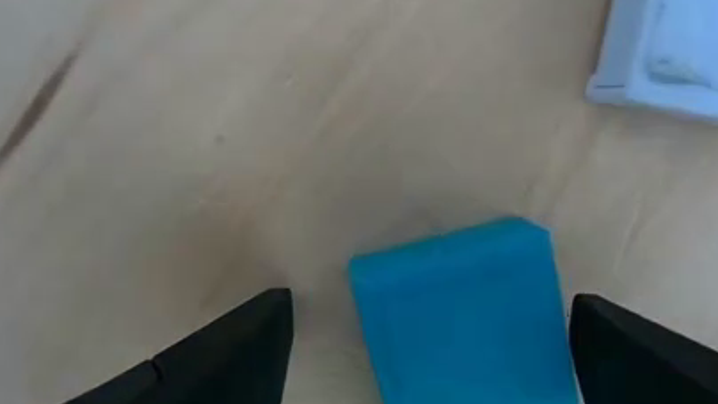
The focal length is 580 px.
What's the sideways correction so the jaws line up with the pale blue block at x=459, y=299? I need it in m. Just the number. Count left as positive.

-0.004

